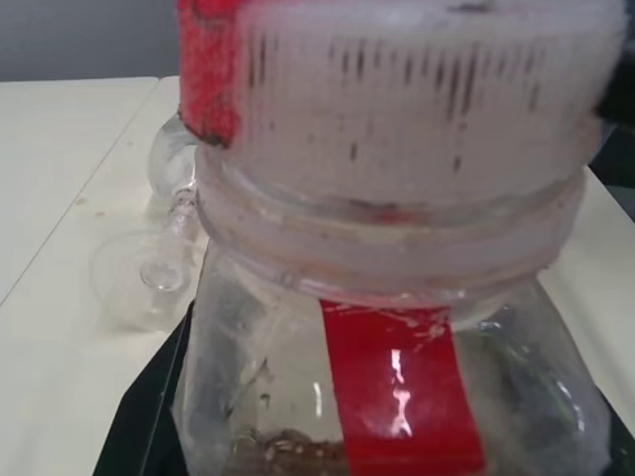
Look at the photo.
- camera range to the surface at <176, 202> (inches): 13.6
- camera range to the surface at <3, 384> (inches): 10.0
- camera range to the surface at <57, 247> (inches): 13.6
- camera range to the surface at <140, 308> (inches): 11.1
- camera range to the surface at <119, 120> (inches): 20.2
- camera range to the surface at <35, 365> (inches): 10.3
